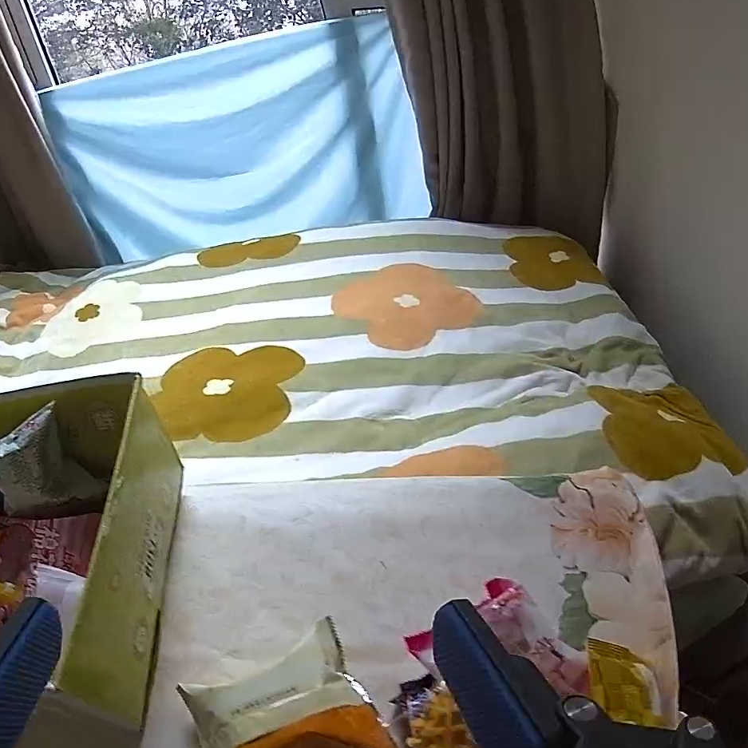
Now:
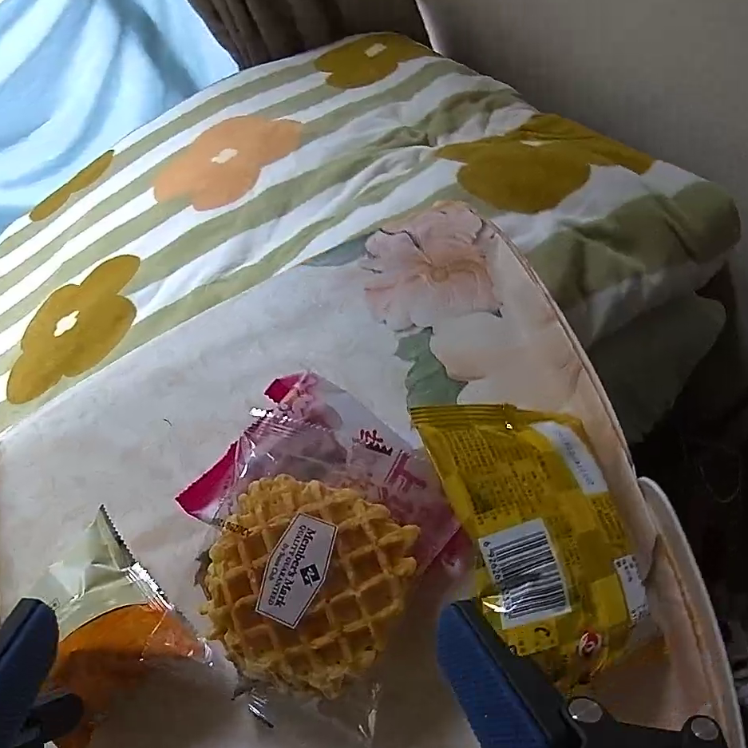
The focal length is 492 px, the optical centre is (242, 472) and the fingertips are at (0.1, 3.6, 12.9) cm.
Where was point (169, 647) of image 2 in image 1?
[374, 743]
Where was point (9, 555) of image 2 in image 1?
[187, 612]
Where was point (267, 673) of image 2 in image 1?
out of view
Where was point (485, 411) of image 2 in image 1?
[618, 650]
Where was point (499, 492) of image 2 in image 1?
[619, 701]
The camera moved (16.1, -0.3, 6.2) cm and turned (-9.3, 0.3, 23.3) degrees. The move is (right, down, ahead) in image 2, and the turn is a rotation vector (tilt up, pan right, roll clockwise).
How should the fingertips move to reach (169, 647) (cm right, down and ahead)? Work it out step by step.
Same point in image 1: (374, 743)
Lens distortion: too large to triangulate
Depth by eye: about 20.9 cm
Right of the camera: about -3.3 cm
Down from the camera: about 7.8 cm
From the fingertips = (right, down, depth) - fingertips = (-3.3, 7.8, 20.9) - (0.1, 3.6, 12.9) = (-3.4, 4.2, 8.0) cm
Between the fingers? no
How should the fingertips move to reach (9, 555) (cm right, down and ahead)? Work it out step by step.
Same point in image 1: (187, 612)
Lens distortion: too large to triangulate
Depth by eye: about 33.2 cm
Right of the camera: about -17.3 cm
Down from the camera: about 6.1 cm
From the fingertips = (right, down, depth) - fingertips = (-17.3, 6.1, 33.2) - (0.1, 3.6, 12.9) = (-17.4, 2.5, 20.3) cm
Between the fingers? no
